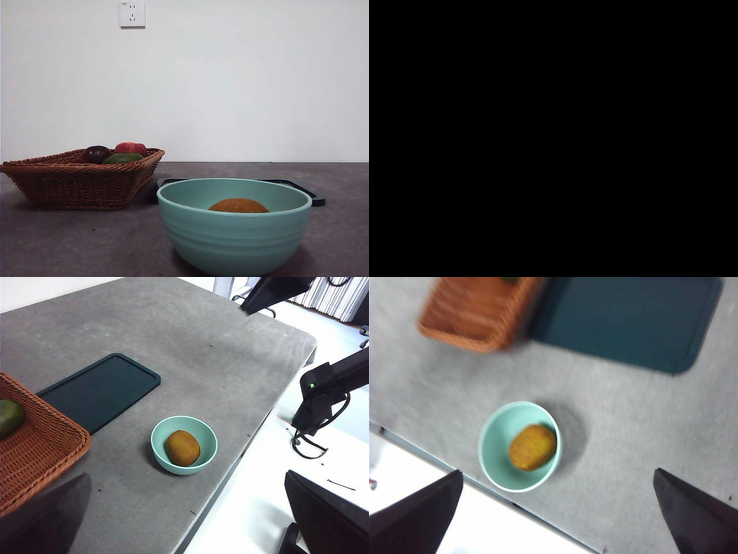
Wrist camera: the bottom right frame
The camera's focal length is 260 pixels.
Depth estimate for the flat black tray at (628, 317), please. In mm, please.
390
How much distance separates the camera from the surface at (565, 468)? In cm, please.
37.4
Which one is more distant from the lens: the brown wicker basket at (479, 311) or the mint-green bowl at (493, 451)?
brown wicker basket
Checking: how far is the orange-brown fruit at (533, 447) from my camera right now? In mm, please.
349
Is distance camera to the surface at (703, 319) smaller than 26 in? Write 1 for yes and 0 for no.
1
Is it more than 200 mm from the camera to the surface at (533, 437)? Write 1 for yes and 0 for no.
1
